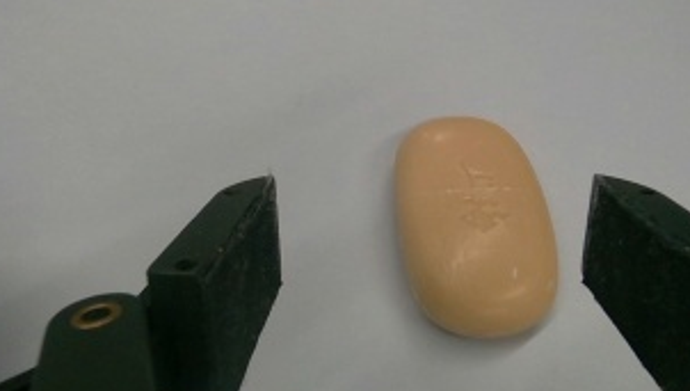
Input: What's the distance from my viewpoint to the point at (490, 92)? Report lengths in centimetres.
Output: 24.1
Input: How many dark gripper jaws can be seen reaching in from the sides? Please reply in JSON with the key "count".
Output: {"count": 2}
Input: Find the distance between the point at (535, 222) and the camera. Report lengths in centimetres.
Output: 17.6
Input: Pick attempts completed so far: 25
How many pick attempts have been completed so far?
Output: So far, 25 pick attempts have been completed.
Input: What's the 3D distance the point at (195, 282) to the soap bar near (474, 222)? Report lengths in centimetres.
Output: 12.6
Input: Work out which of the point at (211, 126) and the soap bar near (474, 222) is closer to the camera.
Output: soap bar near (474, 222)
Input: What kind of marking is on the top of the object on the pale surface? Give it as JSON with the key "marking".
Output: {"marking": "faint imprinted lines or characters"}
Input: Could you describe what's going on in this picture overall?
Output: A smooth, rounded orange-tan bar that looks like soap rests on a plain pale surface. Two dark gripper jaws sit on either side of it, with the bar closer to the right one.
